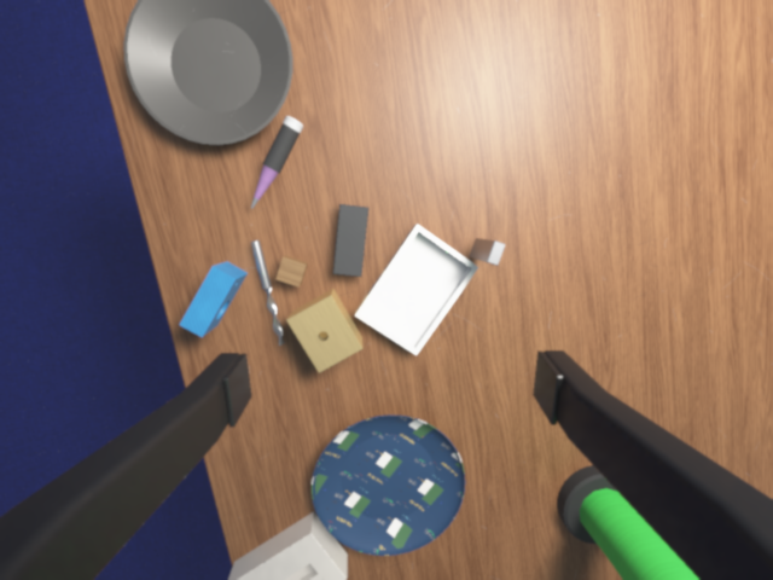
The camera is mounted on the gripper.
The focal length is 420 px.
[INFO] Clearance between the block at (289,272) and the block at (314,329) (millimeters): 20 mm
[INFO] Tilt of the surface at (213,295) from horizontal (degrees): 0°
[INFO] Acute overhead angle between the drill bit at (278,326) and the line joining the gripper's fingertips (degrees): 79°
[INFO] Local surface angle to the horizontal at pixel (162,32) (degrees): 30°
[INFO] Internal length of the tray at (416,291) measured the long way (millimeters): 101 mm
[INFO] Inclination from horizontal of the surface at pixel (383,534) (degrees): 22°
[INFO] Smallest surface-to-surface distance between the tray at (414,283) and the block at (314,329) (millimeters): 7 mm
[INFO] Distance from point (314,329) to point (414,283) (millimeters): 113 mm
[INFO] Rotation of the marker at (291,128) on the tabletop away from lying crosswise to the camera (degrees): 61°
